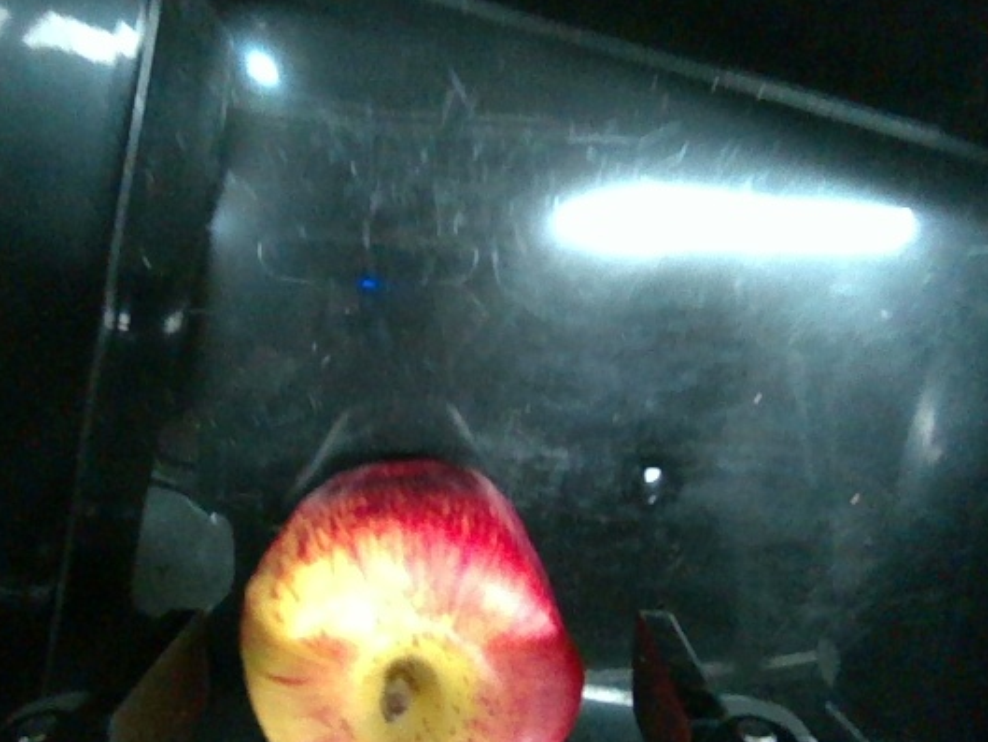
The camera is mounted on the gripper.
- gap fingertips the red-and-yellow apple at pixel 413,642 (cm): 3.9
